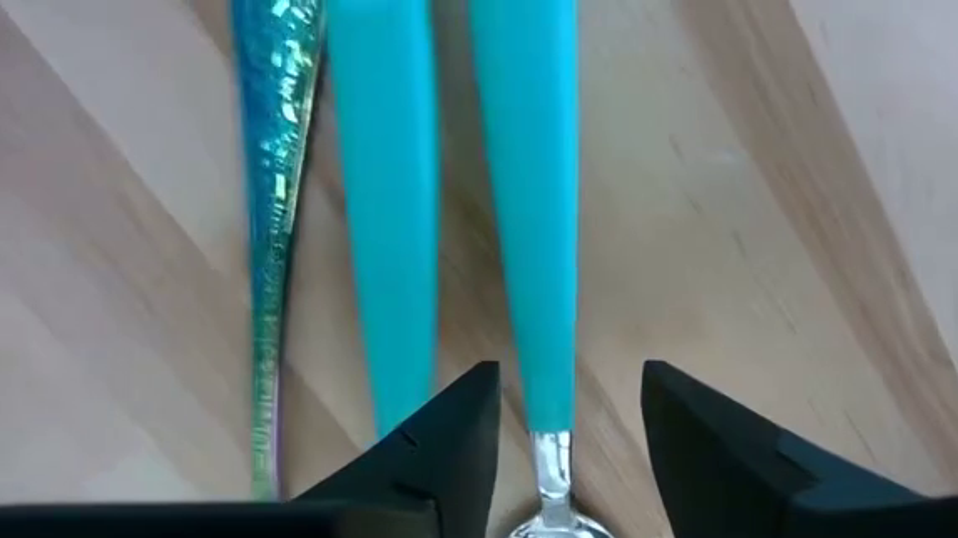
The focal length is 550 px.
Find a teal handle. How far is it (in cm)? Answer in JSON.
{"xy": [380, 57], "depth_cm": 9.7}
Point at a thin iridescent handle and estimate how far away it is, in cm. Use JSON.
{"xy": [276, 60], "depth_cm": 10.7}
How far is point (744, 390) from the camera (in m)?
0.127
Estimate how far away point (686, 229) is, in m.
0.117
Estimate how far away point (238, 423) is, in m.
0.134
